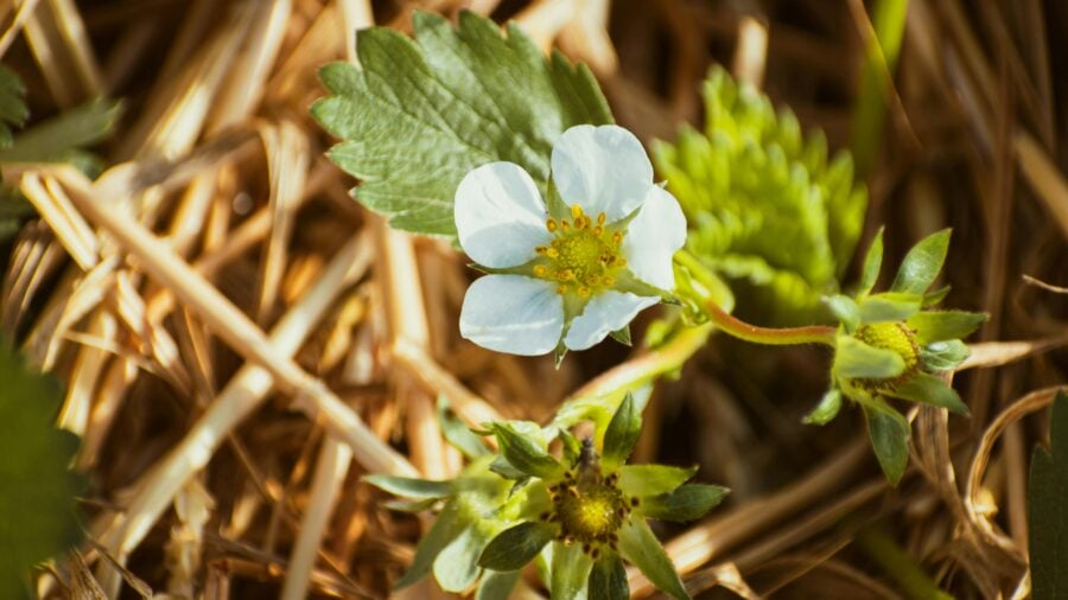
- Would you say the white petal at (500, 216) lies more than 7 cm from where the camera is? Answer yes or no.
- Yes
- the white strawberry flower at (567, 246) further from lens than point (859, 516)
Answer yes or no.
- No
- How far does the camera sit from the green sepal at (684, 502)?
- 16.4 cm
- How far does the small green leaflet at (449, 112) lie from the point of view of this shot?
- 18.9 cm
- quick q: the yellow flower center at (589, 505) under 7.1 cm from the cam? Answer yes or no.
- No
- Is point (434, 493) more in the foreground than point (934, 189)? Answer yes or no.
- Yes
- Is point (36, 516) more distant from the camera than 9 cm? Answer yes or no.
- Yes
